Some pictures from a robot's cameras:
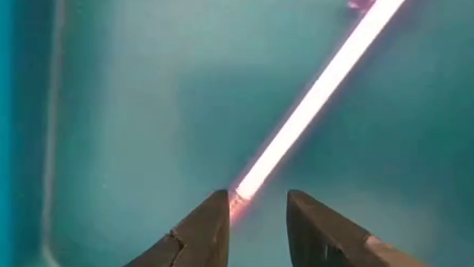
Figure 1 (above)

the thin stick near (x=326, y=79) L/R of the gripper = right
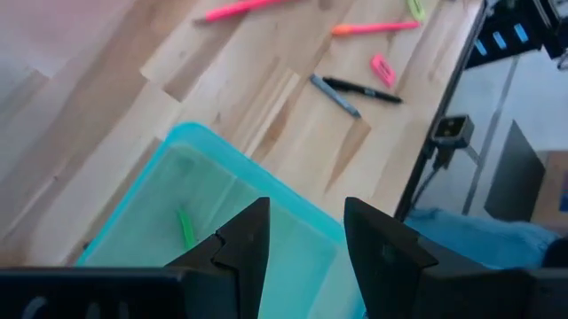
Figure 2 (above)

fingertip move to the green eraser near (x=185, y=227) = left: 10.6 cm, down: 9.7 cm, forward: 13.9 cm
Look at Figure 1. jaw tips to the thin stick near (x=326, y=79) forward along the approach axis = 1.5 cm
